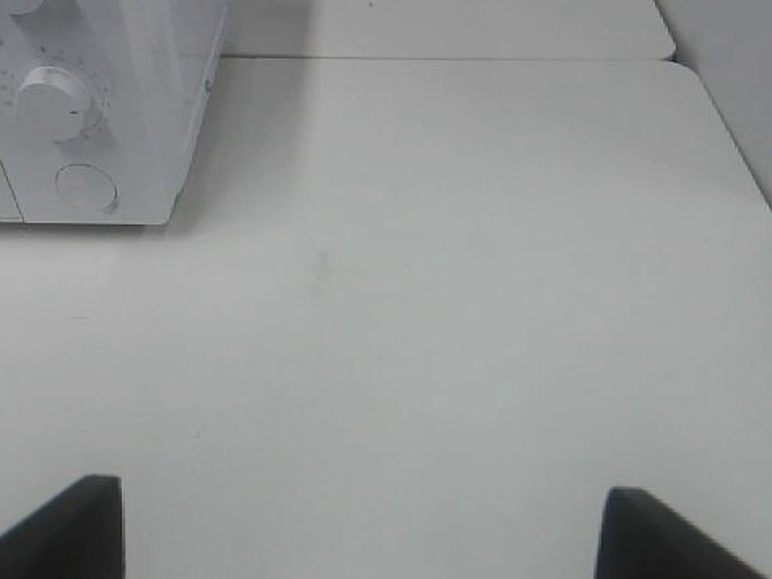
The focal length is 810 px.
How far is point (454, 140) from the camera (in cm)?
61.5
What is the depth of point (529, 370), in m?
0.458
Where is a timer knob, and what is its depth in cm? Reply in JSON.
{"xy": [52, 96], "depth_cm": 44.1}
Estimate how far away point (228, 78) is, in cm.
67.6
